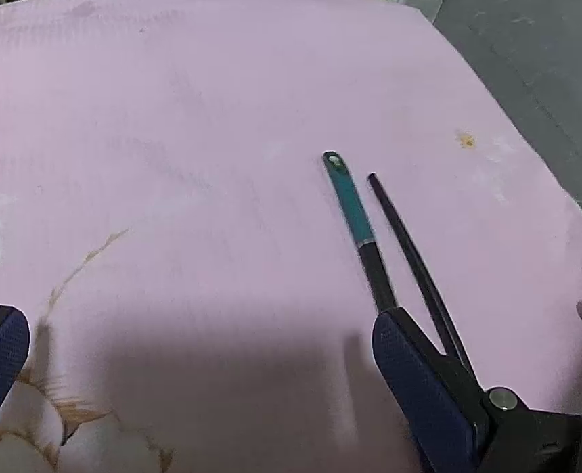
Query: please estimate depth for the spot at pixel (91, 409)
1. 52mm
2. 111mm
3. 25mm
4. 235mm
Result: 2.
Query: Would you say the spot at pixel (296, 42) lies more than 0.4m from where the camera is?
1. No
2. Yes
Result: 1.
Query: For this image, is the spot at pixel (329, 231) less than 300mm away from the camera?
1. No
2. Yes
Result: 2.
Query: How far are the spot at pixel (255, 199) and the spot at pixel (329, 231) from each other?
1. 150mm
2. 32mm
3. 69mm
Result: 2.
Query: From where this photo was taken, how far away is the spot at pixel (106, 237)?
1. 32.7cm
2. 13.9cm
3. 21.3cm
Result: 2.
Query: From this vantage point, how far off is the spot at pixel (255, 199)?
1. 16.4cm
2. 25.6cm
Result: 1.
